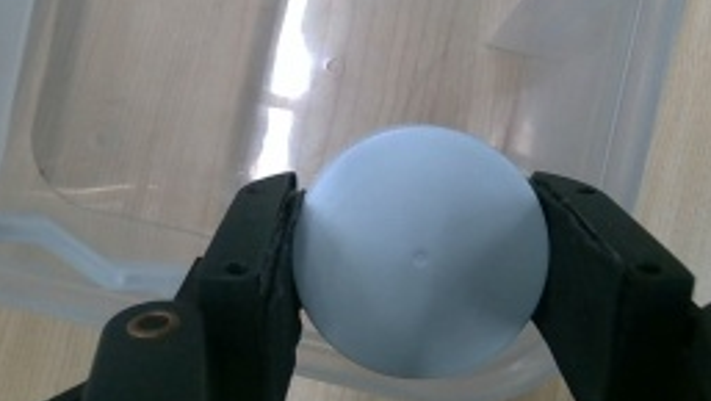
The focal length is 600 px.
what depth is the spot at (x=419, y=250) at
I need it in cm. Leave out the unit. 8.1
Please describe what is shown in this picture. The picture shows a black gripper holding a smooth, round, pale blue-grey object above a clear plastic container on a light wood-grained surface.
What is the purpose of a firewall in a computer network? A firewall monitors network traffic and blocks connections that its security rules do not permit.
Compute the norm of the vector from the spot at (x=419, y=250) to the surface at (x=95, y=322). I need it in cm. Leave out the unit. 18.4
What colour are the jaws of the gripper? The jaws of the gripper are black.
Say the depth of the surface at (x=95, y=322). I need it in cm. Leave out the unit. 22.6
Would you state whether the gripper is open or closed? Partly open, closed around an object
